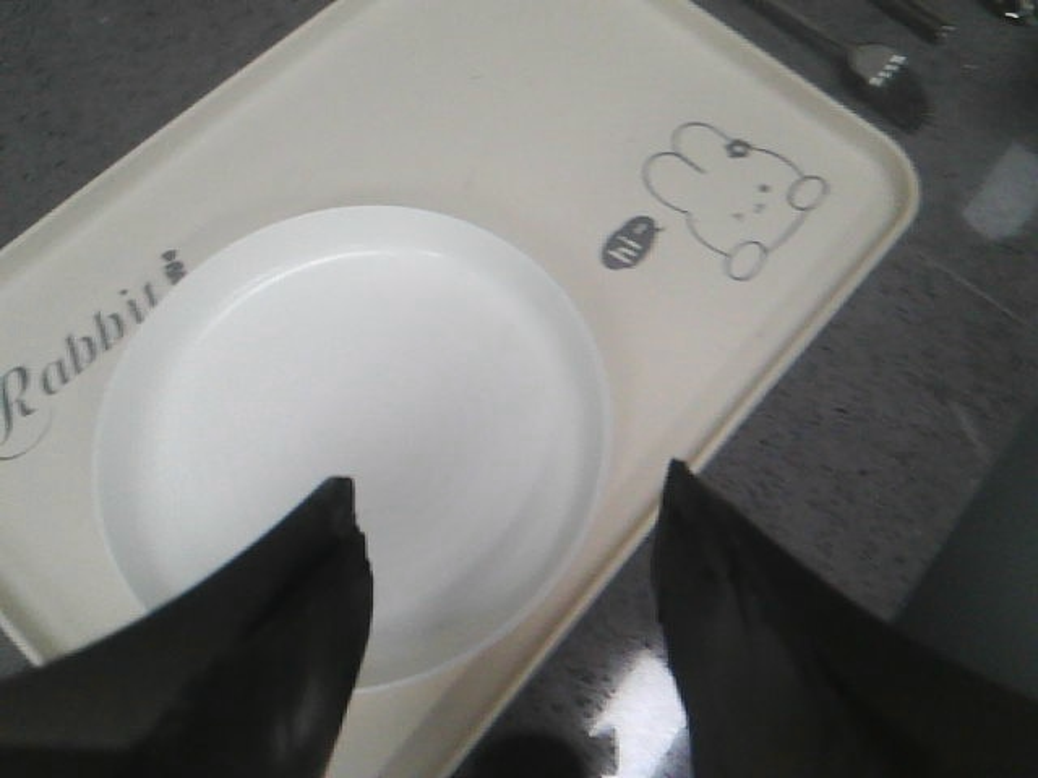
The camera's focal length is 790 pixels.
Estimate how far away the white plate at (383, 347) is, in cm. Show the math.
Physical size ≈ 18.0 cm
Opposite edges: (129, 348), (588, 518)
Apparent size = √((588 − 129)² + (518 − 348)²) = 489 px
Depth = focal length × physical size / apparent size = 790 × 18.0 / 489 = 29.1 cm
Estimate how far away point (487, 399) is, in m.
0.311
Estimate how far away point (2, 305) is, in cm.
31.9
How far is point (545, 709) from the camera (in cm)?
27.3
